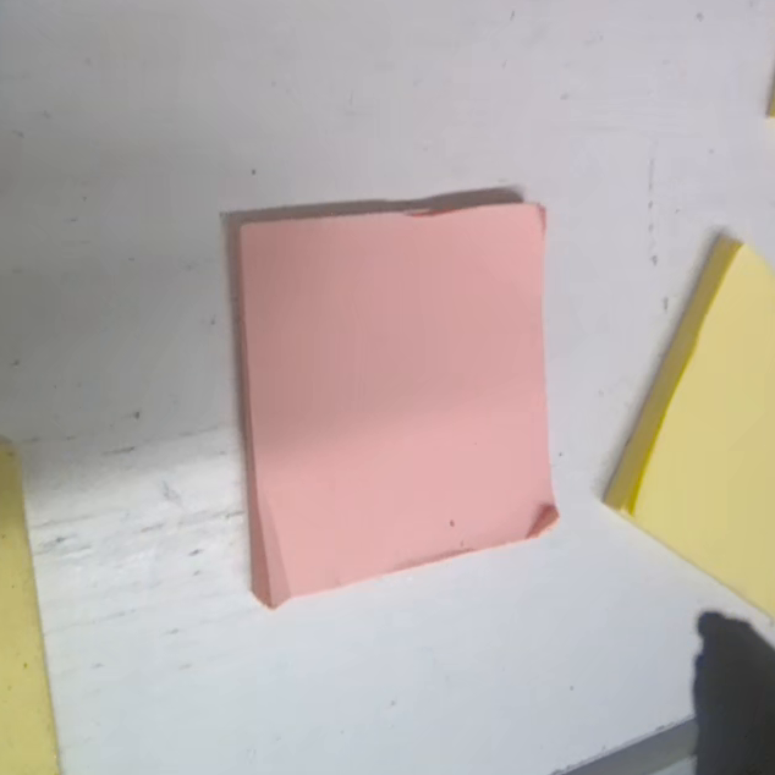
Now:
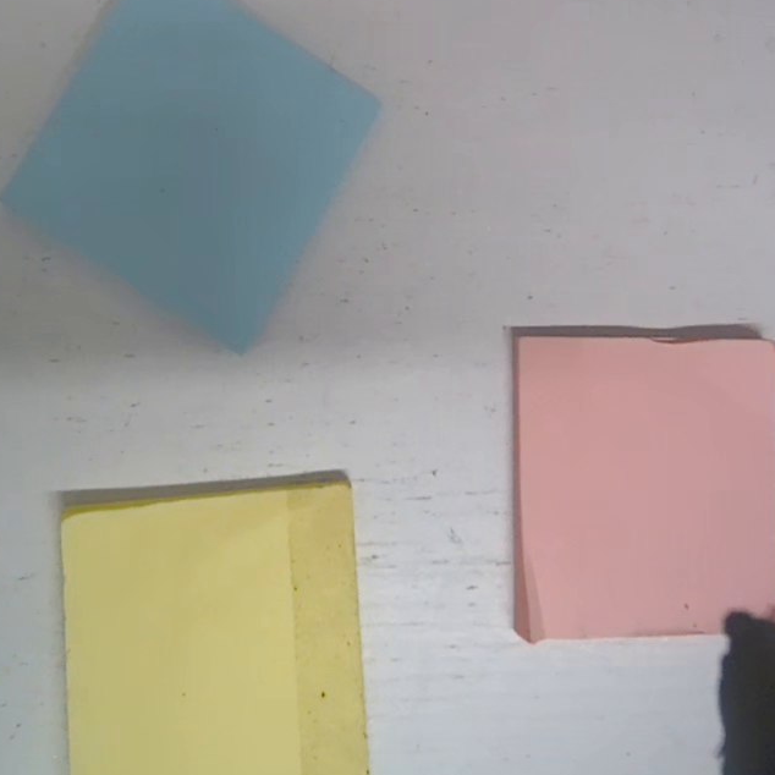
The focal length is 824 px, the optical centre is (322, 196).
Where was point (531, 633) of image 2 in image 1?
[272, 595]
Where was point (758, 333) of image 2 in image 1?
[520, 195]
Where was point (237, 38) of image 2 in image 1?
out of view
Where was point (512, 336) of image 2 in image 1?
[231, 225]
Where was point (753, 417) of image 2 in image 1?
[518, 294]
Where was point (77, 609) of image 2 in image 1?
out of view
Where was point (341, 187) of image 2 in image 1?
out of view
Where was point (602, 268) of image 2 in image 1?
[341, 129]
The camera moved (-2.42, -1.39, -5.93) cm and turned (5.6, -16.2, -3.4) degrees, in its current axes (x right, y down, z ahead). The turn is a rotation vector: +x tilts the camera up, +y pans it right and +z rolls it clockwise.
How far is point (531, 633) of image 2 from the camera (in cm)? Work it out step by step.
Same point in image 1: (272, 595)
Lens distortion: small, but non-square pixels can throw off triangulation
Estimated depth: about 22.2 cm
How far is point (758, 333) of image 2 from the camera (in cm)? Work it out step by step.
Same point in image 1: (520, 195)
Lens distortion: small, but non-square pixels can throw off triangulation
Estimated depth: about 24.3 cm
